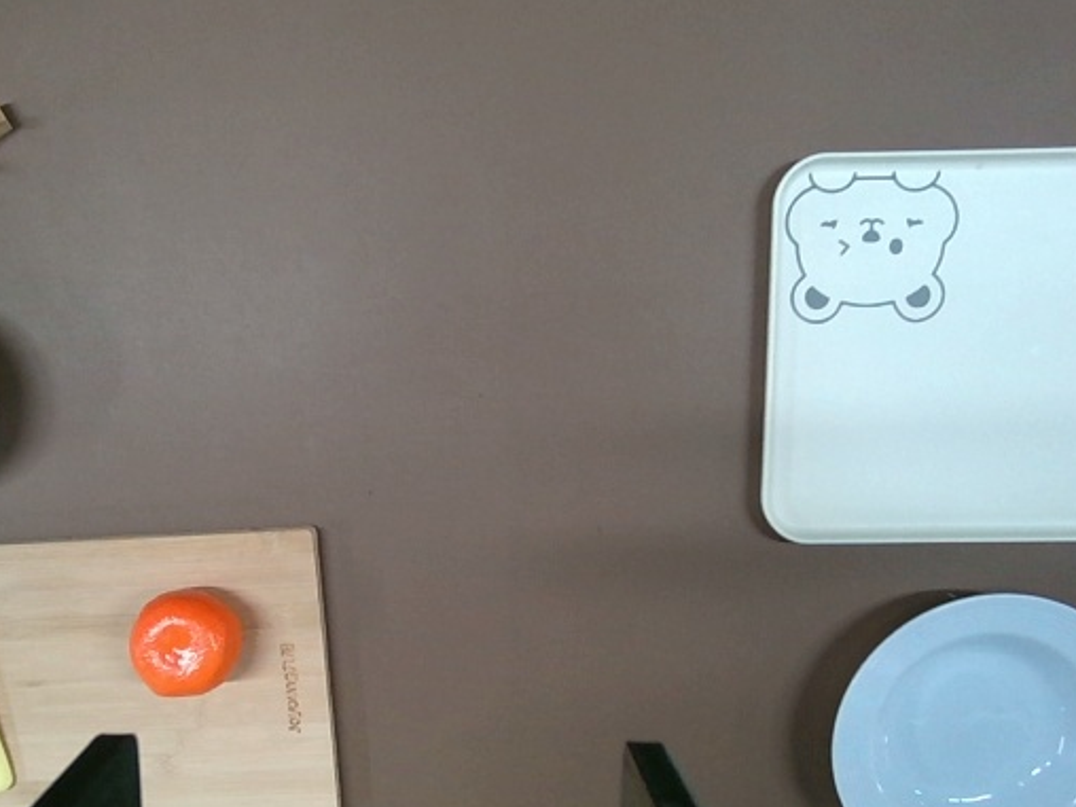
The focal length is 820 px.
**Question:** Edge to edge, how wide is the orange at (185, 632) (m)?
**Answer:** I'd put it at 0.074 m.

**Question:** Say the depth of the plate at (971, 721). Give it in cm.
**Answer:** About 59.9 cm.

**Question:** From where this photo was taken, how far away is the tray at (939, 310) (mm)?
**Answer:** Roughly 562 mm from the viewpoint.

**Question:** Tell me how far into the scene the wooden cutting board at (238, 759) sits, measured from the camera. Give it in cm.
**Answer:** About 61.8 cm.

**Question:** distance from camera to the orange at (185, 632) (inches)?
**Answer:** Close to 21.5 in.

